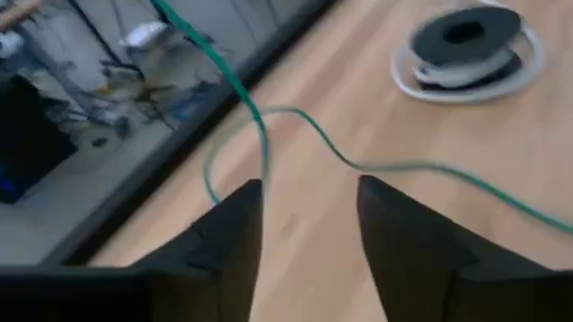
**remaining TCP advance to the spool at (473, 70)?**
129 millimetres.

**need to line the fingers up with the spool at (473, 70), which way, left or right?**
Right.

